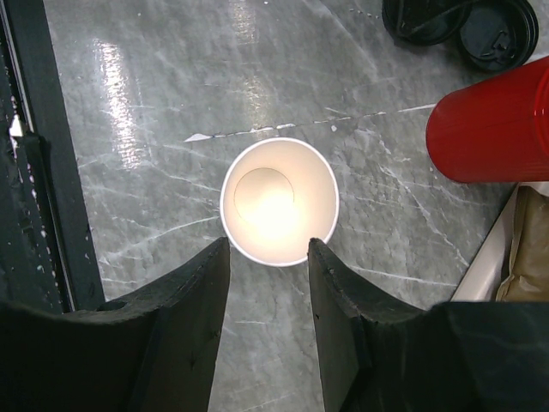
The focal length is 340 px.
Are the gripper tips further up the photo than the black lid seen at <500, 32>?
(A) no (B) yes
(A)
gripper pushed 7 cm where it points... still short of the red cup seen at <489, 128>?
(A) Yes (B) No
(A)
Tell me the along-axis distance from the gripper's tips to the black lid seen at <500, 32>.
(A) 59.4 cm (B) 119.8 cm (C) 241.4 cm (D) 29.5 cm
(D)
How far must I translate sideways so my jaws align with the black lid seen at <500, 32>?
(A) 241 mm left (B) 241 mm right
(B)
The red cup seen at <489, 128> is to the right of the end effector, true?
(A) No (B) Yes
(B)
